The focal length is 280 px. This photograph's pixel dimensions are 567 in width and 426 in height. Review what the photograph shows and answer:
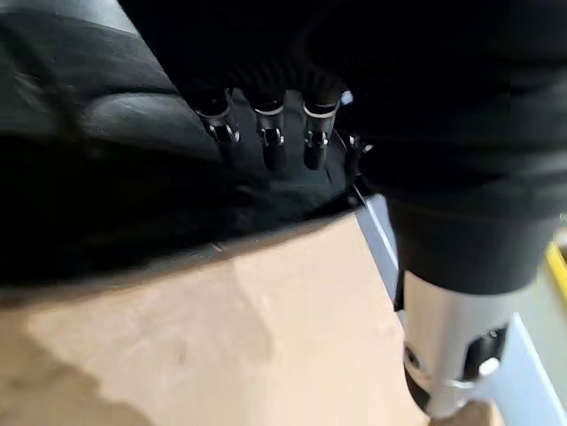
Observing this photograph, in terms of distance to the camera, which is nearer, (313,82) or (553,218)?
(553,218)

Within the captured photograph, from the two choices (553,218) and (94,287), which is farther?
(94,287)

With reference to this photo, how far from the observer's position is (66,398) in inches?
3.67

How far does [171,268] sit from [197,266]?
0.035ft

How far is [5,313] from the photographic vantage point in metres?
0.096

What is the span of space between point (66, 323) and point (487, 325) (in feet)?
0.438

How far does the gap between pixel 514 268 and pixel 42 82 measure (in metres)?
0.188

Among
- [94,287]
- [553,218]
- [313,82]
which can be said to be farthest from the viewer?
[94,287]

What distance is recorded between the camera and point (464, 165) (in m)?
0.050

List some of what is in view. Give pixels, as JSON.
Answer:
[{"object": "flat cardboard", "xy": [221, 337]}]

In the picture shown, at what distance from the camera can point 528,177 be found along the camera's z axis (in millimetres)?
47

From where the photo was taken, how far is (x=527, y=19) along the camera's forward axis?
0.038 meters

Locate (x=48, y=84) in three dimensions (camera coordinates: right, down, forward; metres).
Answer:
(-0.110, -0.066, 0.126)

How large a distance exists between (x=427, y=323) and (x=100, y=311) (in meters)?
0.113

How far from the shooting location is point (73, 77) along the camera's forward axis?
5.15 inches

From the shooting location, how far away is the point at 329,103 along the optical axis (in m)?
0.125

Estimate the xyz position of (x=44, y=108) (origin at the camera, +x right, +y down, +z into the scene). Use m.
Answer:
(-0.108, -0.053, 0.122)

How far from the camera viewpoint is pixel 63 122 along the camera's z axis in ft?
0.404
